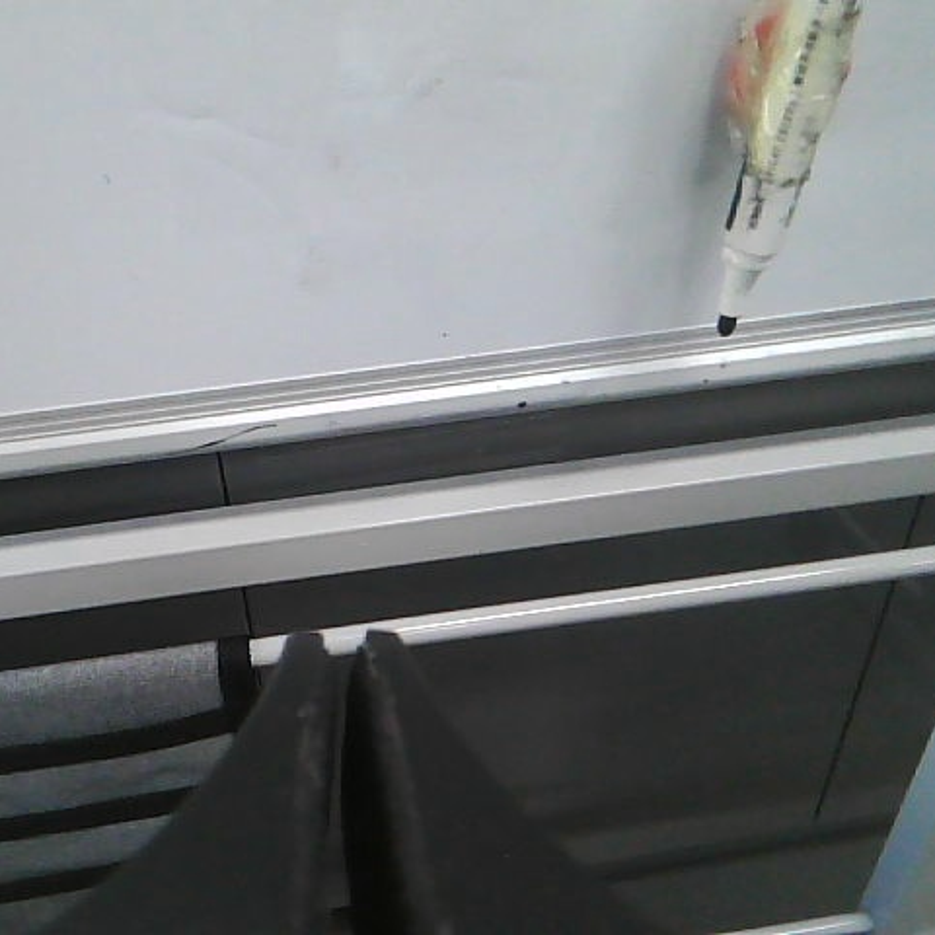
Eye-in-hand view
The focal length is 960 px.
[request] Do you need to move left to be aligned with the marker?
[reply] no
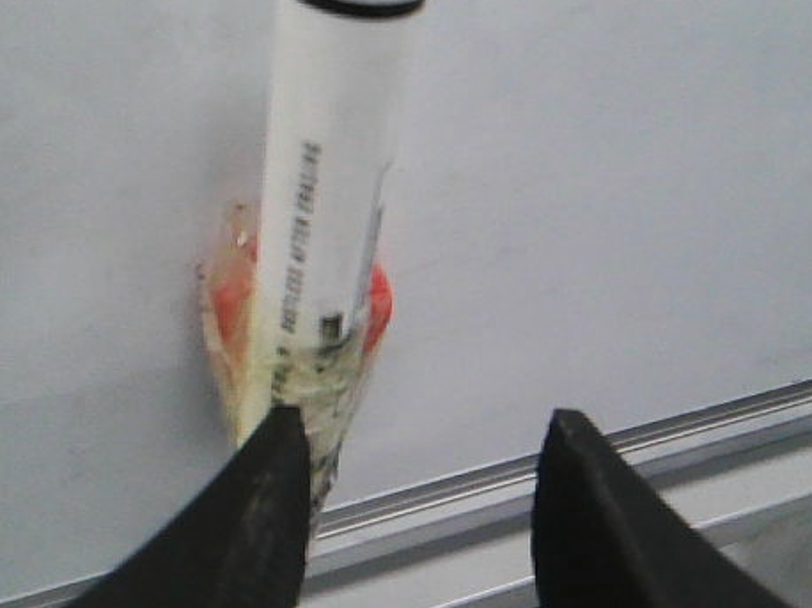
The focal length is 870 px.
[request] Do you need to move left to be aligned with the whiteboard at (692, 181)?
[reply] no
